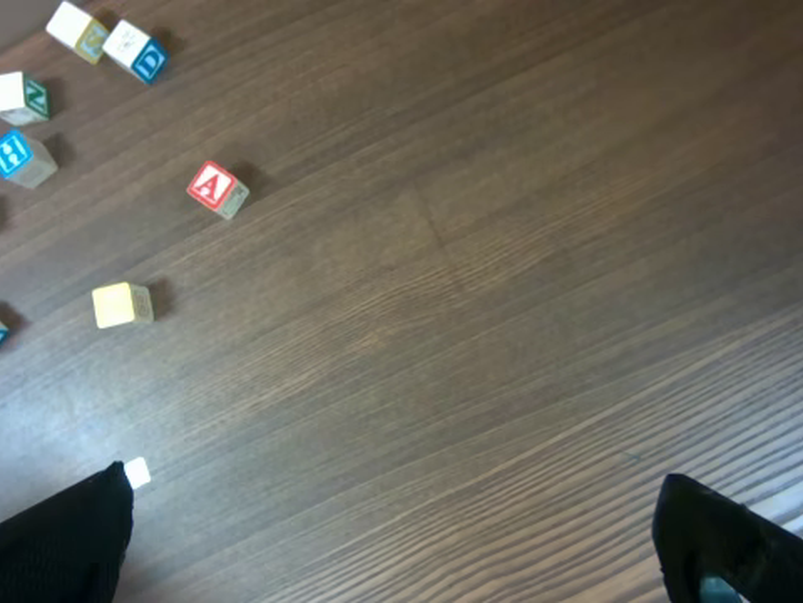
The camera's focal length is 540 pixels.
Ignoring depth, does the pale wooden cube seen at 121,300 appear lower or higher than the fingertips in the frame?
Higher.
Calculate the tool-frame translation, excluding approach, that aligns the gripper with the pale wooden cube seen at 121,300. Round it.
Left: 8 in, then down: 4 in.
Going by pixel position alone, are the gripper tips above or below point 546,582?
Above.
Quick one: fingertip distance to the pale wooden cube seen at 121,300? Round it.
15 in.
